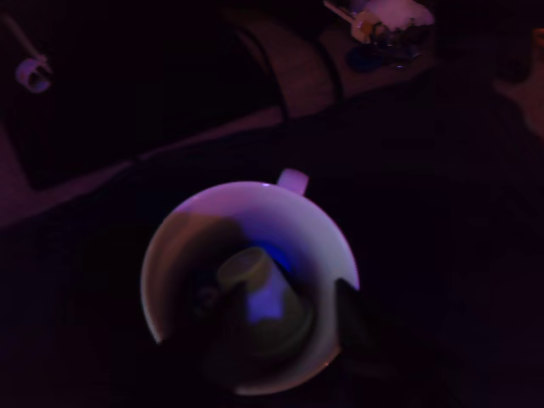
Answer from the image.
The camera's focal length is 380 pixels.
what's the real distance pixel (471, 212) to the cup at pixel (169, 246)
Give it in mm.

212

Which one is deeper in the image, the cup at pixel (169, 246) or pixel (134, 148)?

pixel (134, 148)

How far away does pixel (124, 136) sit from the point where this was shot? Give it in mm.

251

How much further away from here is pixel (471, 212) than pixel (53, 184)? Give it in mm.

40

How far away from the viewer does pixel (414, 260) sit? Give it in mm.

243

